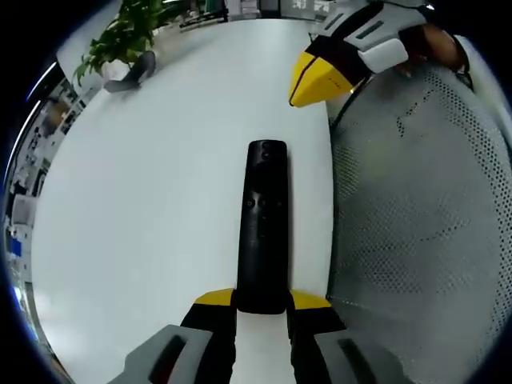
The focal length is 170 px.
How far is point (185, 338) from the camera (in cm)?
4.6
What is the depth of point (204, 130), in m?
0.183
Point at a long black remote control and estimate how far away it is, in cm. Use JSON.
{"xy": [262, 283], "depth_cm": 10.7}
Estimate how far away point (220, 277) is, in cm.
12.8
